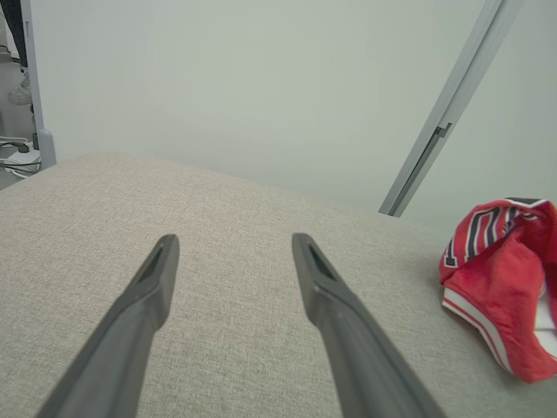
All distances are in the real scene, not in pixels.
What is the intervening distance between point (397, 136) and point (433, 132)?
3.03 inches

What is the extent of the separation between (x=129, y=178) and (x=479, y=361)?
41.6 centimetres

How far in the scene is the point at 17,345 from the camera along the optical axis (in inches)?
6.21

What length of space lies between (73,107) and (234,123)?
42.9 centimetres

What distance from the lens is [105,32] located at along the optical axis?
591 mm

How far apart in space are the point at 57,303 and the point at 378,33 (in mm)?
687

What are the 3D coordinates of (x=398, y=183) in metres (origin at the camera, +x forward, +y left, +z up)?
(0.752, -0.294, 0.062)

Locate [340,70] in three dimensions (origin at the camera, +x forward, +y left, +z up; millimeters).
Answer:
(628, -133, 296)

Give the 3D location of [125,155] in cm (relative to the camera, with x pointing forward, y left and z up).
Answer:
(45.4, 25.6, 9.0)

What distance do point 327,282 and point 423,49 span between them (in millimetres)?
685

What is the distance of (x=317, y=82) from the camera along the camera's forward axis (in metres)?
0.641

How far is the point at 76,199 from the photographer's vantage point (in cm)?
29.5

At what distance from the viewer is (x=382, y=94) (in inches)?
25.56

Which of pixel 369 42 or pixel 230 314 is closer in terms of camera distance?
pixel 230 314

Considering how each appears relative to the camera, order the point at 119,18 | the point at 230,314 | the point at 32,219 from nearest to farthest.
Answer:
the point at 230,314, the point at 32,219, the point at 119,18

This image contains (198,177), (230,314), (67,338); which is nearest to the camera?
(67,338)

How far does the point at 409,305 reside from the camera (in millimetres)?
284

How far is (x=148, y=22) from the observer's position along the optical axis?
1.912 ft

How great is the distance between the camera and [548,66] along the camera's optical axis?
61.2 cm

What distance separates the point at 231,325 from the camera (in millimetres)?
212

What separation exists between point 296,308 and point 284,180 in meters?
0.535

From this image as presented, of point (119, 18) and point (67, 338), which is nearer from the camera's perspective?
point (67, 338)

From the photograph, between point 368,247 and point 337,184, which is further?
point 337,184
